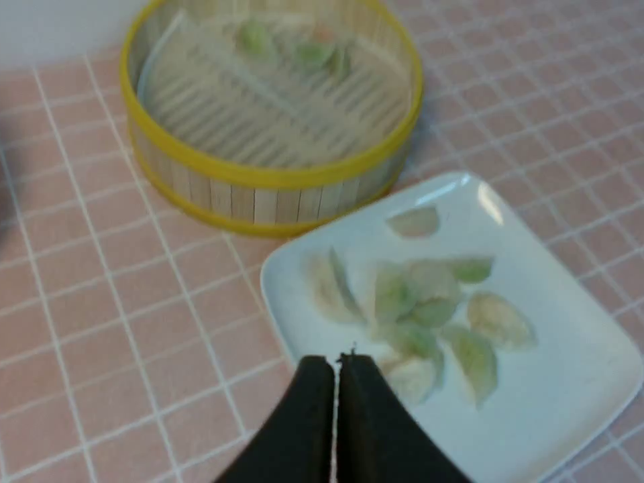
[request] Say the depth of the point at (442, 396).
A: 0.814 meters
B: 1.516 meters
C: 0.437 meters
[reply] C
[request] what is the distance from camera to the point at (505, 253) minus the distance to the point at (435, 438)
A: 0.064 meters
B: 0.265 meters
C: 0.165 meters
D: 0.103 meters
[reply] D
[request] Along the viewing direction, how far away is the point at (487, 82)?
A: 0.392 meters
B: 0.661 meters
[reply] B
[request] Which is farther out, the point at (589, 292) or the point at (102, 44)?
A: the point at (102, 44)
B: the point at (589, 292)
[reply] A
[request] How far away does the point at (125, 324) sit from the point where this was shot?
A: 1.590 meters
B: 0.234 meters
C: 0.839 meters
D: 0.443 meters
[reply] D
